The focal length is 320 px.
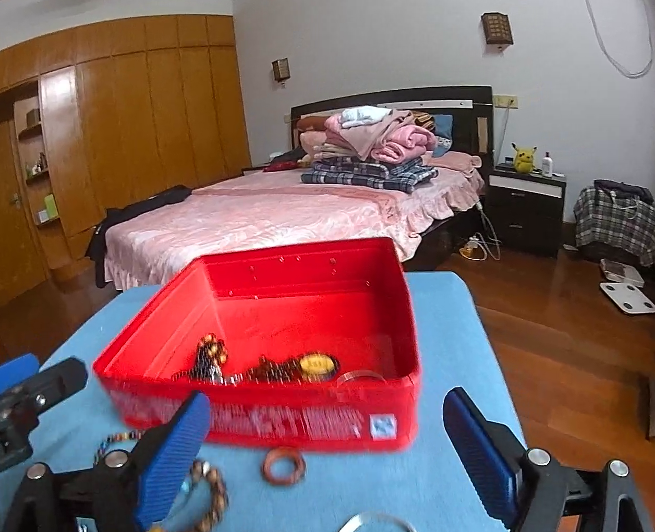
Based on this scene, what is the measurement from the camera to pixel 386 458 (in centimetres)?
18.0

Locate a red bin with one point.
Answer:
(395, 308)

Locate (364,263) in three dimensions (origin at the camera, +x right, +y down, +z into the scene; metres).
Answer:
(0.043, -0.003, 0.372)

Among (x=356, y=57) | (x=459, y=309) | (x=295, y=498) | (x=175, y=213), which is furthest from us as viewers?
(x=356, y=57)

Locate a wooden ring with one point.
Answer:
[283, 466]

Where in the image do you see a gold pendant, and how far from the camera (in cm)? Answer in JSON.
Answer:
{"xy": [316, 364], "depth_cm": 26.4}

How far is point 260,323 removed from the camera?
0.353 meters

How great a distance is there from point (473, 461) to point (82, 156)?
11.036ft

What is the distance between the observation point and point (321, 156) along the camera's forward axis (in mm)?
1500

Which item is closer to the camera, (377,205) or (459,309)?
(459,309)

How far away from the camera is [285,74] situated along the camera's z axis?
9.315ft

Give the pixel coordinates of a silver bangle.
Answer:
(361, 375)

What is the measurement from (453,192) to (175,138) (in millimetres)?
2812

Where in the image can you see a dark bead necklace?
(209,352)

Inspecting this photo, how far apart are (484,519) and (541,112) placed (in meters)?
2.303

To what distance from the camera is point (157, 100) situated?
8.782 ft

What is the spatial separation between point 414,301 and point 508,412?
18.5 cm

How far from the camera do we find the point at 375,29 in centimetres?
210.7

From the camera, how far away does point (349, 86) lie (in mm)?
2500

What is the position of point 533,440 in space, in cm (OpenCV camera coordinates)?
(54.4, 43.5, 61.5)

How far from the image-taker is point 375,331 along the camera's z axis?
315 mm

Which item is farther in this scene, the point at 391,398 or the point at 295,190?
the point at 295,190
